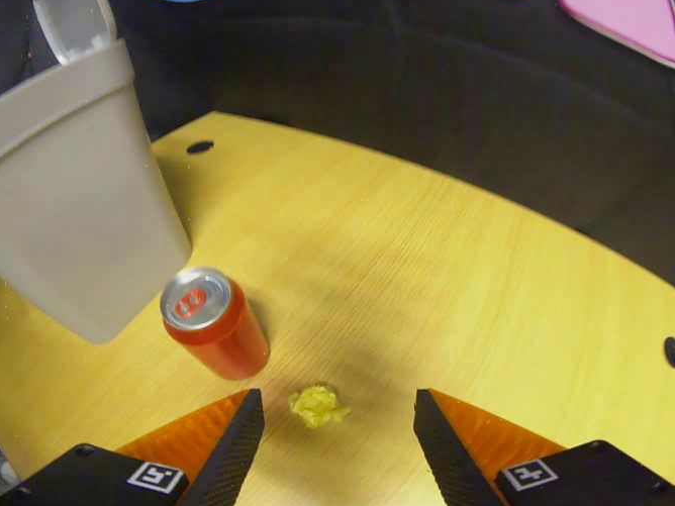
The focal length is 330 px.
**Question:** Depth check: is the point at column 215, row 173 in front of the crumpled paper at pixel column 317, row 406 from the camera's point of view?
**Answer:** no

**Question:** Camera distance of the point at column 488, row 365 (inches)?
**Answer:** 11.5 in

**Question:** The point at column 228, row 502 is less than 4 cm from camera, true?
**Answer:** no

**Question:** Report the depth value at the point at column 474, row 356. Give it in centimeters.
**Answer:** 30.1 cm

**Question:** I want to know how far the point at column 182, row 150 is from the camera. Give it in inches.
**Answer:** 21.7 in

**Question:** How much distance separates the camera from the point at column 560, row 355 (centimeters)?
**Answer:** 29.3 cm

